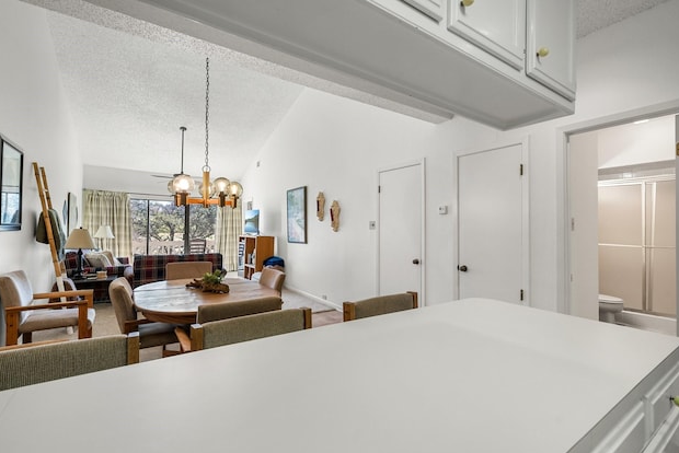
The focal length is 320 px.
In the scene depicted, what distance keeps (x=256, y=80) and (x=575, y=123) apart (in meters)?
4.56

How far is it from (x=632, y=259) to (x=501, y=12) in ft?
14.6

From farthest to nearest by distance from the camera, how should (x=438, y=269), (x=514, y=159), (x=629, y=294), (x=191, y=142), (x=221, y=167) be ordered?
(x=221, y=167)
(x=191, y=142)
(x=629, y=294)
(x=438, y=269)
(x=514, y=159)

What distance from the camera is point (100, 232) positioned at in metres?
6.87

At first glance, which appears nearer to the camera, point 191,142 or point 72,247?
point 72,247

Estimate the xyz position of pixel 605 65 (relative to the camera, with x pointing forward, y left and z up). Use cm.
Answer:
(209, -175, 107)

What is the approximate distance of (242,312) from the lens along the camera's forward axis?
1.81 m

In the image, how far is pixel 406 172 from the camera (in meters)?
3.58

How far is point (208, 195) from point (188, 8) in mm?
3414

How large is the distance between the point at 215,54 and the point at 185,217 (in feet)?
23.1

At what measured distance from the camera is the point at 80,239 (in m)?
4.47

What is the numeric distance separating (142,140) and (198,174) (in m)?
1.87

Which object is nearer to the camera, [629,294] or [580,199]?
[580,199]

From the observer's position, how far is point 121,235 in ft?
25.7

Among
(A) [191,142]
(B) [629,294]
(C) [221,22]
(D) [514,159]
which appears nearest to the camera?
(C) [221,22]

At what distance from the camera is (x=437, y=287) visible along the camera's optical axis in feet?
10.6

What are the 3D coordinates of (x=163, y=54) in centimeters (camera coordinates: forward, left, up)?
(437, 239, 234)

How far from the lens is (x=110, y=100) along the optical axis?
532cm

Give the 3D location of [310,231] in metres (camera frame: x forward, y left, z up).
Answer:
(5.52, 0.50, -0.08)

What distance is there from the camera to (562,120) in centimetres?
227

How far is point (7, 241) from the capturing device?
8.59 feet

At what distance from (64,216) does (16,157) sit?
276cm
